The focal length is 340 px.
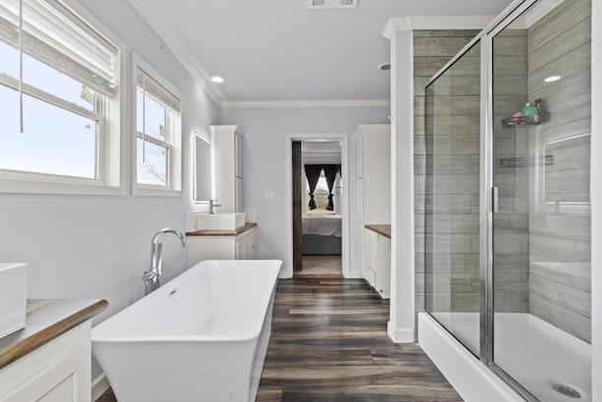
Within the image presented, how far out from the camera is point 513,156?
1.78 meters

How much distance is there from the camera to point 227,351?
1.34 metres

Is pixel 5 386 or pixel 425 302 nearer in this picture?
pixel 5 386

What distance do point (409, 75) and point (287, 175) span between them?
2321 mm

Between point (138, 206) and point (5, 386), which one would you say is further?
point (138, 206)

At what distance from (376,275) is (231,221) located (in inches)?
65.3

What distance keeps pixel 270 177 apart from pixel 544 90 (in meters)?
3.36

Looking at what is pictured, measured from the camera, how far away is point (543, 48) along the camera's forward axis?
1675 mm

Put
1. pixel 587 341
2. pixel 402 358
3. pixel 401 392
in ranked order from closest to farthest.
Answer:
pixel 587 341 → pixel 401 392 → pixel 402 358

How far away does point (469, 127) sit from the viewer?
2.08 metres

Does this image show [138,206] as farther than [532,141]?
Yes

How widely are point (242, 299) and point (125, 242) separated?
1.01m

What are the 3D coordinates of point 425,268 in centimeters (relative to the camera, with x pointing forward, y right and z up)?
(259, 95, -51)

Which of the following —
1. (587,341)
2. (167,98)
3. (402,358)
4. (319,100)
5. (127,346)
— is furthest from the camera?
(319,100)

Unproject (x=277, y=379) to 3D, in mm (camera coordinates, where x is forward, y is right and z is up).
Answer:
(2015, -138, -1069)

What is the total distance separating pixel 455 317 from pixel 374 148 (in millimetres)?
2372

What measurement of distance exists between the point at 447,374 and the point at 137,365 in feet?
5.63

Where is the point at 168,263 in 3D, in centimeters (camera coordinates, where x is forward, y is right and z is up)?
(282, -111, -52)

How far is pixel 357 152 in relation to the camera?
4455mm

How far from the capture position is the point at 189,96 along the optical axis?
337cm

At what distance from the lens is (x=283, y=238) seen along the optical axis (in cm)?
460

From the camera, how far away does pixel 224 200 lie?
415cm

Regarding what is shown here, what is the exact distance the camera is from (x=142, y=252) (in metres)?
2.34
